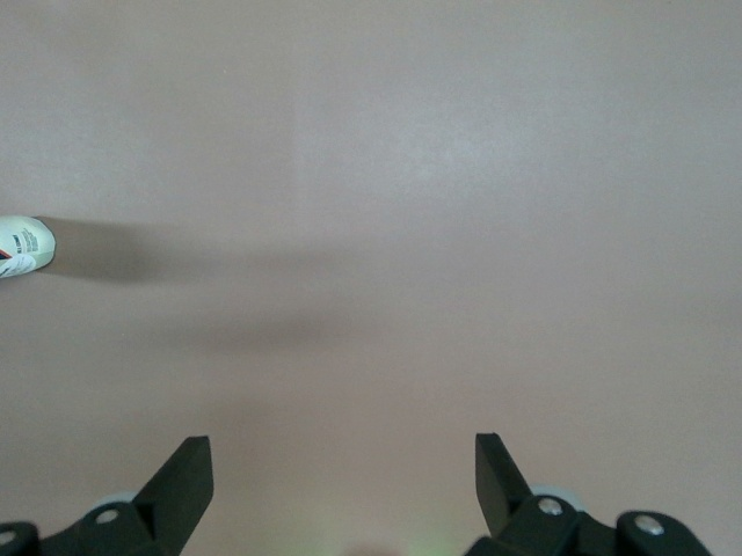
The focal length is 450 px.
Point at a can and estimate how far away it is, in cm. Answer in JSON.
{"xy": [27, 240], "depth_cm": 54.0}
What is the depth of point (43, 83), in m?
0.561
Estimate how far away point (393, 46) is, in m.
0.560
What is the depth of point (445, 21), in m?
0.556
